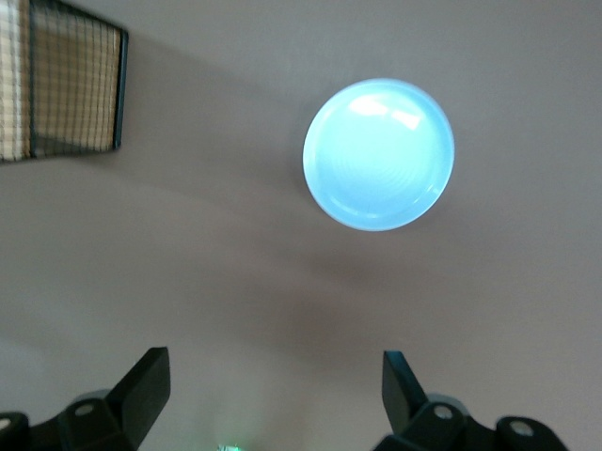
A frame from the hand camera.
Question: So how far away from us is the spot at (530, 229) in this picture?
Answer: 0.47 m

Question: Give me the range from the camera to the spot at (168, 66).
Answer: 0.47 m

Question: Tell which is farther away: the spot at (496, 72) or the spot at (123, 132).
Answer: the spot at (123, 132)

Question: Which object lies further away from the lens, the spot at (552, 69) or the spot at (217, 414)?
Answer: the spot at (217, 414)

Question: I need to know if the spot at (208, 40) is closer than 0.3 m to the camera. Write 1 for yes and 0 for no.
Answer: 0

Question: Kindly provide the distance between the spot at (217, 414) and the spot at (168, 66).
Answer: 0.55 m

